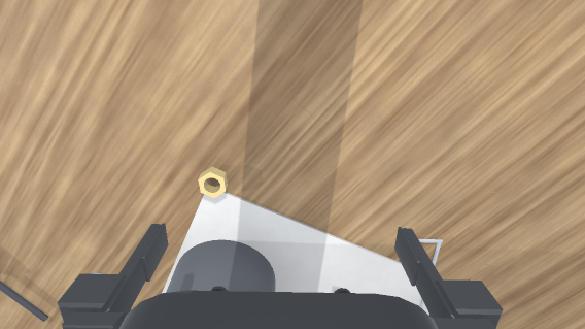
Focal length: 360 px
How far must the end effector travel sideways and vertically to aim directly at the hex key at (435, 256)?
5.2 inches to the right, 3.9 inches down
Looking down from my wrist, is pixel (36, 129) off to my left?
Yes
Quick one: fingertip distance to the nut at (211, 189)?
5.1 inches
From the wrist camera, does pixel (249, 142) show up left or right of the gripper?
Left
camera to the hex key at (435, 256) distance pls
12.1 inches
What side-to-side motion aligns the claw with pixel (531, 41)?
6.4 inches to the right
